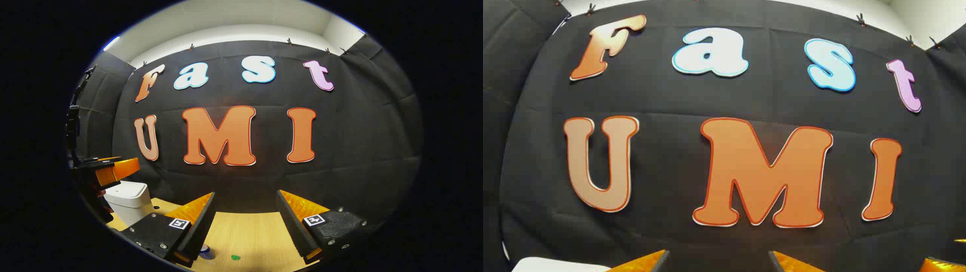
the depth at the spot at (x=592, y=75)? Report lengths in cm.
66.7
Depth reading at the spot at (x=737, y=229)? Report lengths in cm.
53.4
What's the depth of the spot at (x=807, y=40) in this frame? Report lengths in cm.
66.4
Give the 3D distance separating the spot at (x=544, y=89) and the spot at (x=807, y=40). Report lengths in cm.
107.5
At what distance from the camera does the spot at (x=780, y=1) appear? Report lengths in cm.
80.8
